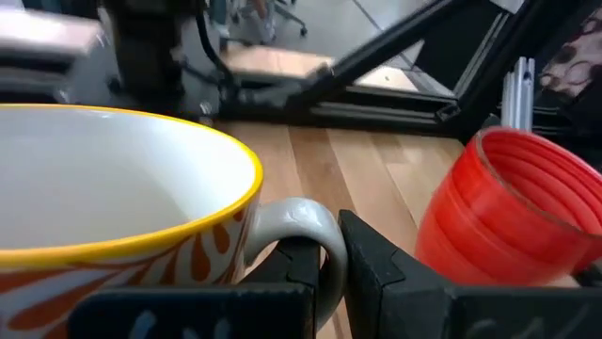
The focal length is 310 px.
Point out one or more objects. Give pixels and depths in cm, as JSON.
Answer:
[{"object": "red-pink ribbed ceramic mug", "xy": [509, 212], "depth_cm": 15.4}]

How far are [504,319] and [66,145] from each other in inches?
5.61

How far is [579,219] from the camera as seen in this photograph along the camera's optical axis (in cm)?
18.3

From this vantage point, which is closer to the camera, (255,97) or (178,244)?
(178,244)

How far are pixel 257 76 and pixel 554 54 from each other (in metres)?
0.311

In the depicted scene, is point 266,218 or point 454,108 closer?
point 266,218

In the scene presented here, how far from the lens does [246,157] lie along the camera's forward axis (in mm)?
106

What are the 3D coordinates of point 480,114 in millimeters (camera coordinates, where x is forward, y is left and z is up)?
(363, -212, 69)

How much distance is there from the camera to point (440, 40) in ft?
8.359

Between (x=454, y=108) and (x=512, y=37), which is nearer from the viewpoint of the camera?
(x=512, y=37)

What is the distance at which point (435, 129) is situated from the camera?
0.373m

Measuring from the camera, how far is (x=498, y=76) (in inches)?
12.92

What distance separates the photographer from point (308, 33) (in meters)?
2.805

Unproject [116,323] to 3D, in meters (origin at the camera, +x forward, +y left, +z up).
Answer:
(0.036, 0.023, -0.018)

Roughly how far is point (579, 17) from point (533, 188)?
0.202 m

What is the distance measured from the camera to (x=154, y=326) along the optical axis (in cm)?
3.7

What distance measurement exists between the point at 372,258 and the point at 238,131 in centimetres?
25.1

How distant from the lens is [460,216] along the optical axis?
0.180m
